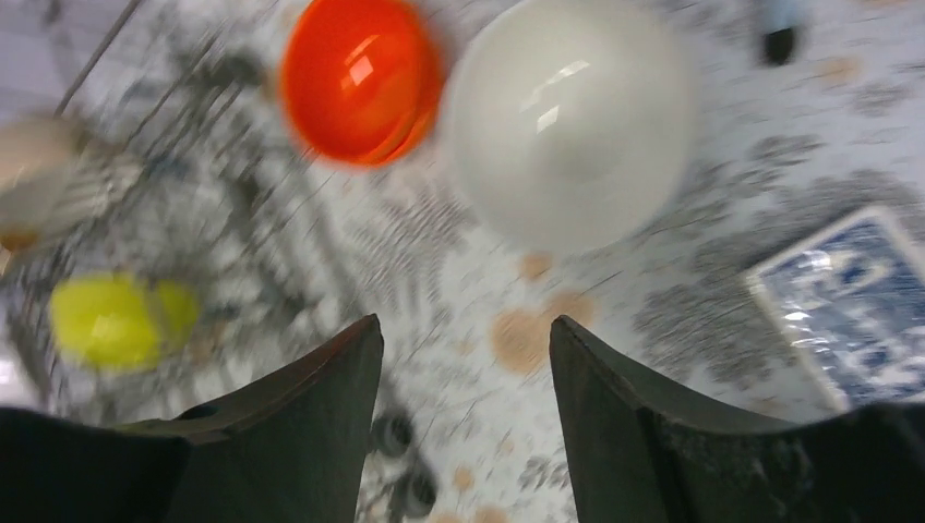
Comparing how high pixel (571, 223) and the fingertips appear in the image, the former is higher.
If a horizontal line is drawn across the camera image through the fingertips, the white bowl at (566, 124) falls above it.
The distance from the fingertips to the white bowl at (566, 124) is 0.12 metres.
